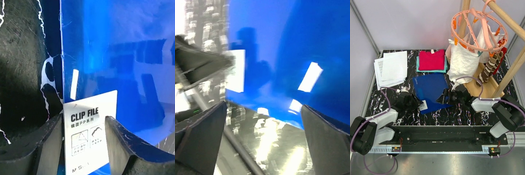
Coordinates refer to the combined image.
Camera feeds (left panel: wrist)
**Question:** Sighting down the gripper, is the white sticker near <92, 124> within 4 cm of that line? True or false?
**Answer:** True.

